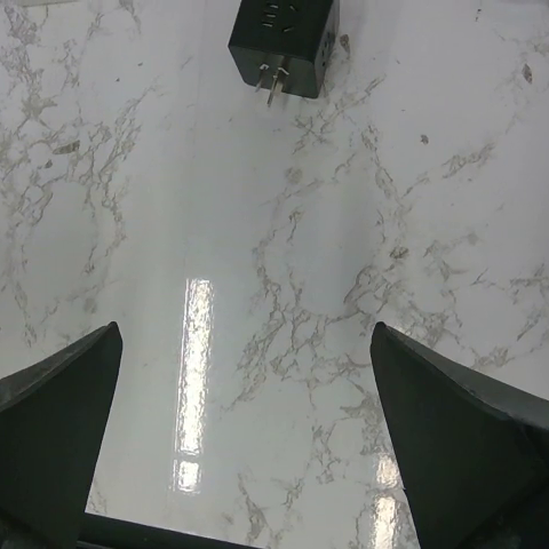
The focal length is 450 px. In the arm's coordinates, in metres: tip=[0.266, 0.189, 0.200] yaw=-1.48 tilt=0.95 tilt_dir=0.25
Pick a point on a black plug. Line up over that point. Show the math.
Black plug: pixel (283, 39)
Going straight down, the gripper lands at: (302, 321)
Error right in the picture ≈ -0.003 m
Error up in the picture ≈ 0.180 m
Picture right, in the arm's axes = (cos(yaw), sin(yaw)) = (cos(-1.48), sin(-1.48)) = (0.091, -0.996)
Picture up, in the arm's axes = (-sin(yaw), cos(yaw)) = (0.996, 0.091)
Move = error right × picture right + error up × picture up = -0.003 × (0.091, -0.996) + 0.180 × (0.996, 0.091) = (0.179, 0.019) m
Goal = tip + move = (0.266, 0.189) + (0.179, 0.019) = (0.445, 0.208) m
Distance to move = √(0.179² + 0.019²) = 0.180 m
Lined up already (within 0.02 m)? 0.180 ≥ 0.02, so no
